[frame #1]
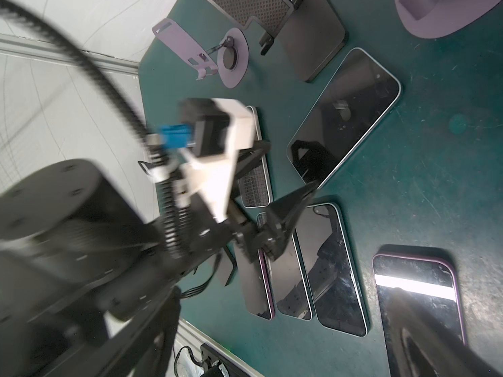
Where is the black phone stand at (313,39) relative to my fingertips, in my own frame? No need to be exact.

Along the gripper's own axes, the black phone stand at (313,39) is offset from the fingertips by 4 cm to the right, 10 cm up and 24 cm forward.

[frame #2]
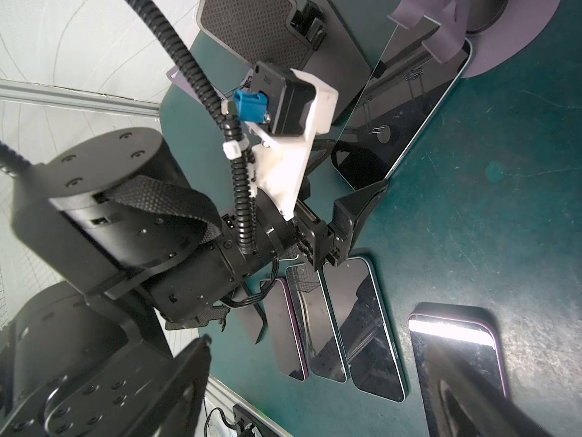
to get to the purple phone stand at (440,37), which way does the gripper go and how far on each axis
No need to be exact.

In the end effector's own frame, reaching the purple phone stand at (440,37) takes a move of 8 cm to the right, 11 cm up and 12 cm forward.

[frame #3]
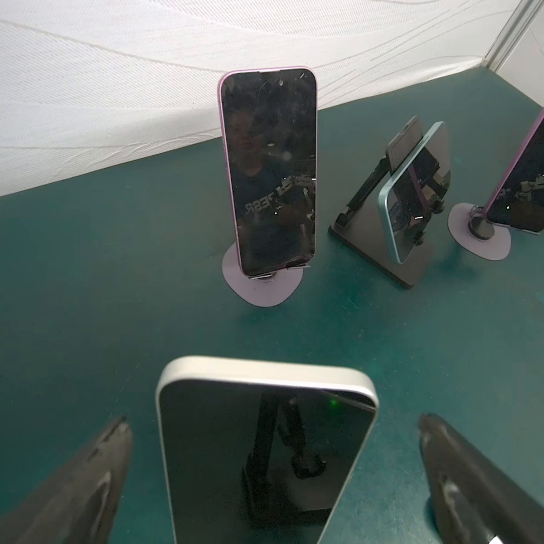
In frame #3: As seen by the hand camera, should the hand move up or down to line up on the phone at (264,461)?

In the gripper's camera frame, the direction toward the phone at (264,461) is down.

